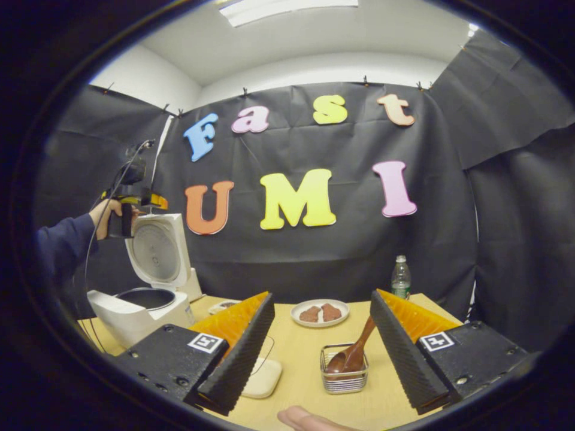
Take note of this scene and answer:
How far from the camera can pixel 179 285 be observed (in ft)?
1.475

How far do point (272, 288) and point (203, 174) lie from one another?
0.773 metres

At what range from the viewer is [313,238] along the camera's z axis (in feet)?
2.717

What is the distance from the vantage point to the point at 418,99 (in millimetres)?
757

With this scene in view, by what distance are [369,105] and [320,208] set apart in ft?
2.432

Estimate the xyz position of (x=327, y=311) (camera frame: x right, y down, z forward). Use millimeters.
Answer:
(126, 374, 573)

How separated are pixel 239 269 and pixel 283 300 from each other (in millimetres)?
260

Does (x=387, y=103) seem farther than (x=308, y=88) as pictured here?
No

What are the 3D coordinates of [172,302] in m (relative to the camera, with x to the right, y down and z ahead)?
(-0.303, 0.238, 0.369)

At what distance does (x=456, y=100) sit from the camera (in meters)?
0.514

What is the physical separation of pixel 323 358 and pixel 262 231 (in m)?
0.659

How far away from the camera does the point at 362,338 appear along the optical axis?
0.229 meters

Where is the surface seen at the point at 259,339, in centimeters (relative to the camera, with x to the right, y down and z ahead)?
(-2.2, 8.9, 9.8)

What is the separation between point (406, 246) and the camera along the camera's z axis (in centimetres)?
72.3

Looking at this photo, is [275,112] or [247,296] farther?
[275,112]

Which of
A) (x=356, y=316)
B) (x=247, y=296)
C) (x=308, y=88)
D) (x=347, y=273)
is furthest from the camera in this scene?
(x=308, y=88)

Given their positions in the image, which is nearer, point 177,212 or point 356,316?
point 356,316

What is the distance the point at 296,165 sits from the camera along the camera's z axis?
35.52 inches

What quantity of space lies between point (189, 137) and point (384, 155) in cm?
116.6

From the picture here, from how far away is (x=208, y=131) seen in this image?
3.341ft

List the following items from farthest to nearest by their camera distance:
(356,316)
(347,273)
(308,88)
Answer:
(308,88) → (347,273) → (356,316)

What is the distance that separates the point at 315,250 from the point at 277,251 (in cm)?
17.0

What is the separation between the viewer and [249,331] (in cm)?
8.9
